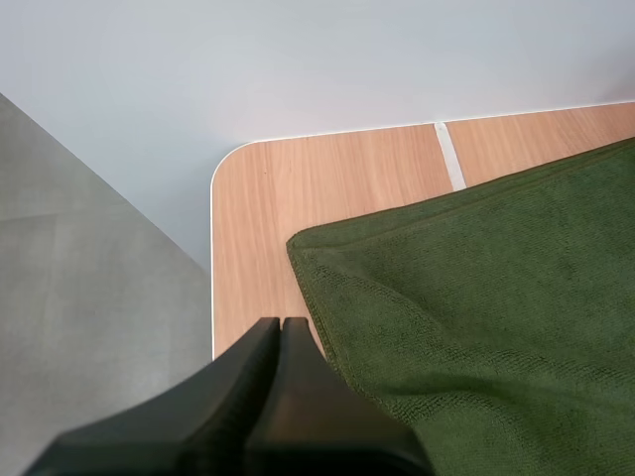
**Question:** Given point (319, 322) and point (132, 243), return the one closer to the camera.
**Answer:** point (319, 322)

**Question:** Checking: how far is point (524, 302) from my camera right now? Answer in centimetres. Roughly is fine.
**Answer:** 30

**Question:** Check whether the distance from the camera to point (327, 93) exceeds 40 cm. Write 1 for yes and 0 for no.
**Answer:** 0

**Question:** Tell me the distance from the viewpoint to point (439, 149). Answer in centimetres. Roughly is fine.
**Answer:** 36

**Question:** In this picture, how far from the camera is point (611, 193)? Answer in centimetres. Roughly is fine.
**Answer:** 33

